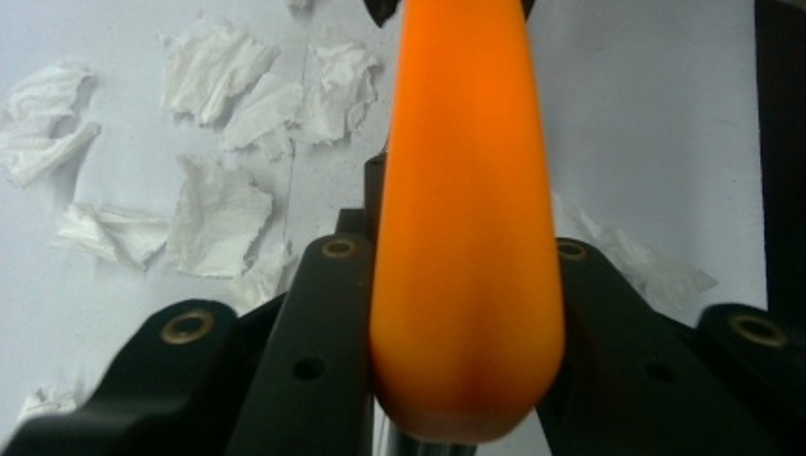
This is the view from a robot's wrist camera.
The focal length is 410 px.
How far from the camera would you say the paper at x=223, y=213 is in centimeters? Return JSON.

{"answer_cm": 18.7}

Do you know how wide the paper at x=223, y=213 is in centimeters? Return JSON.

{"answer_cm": 4.0}

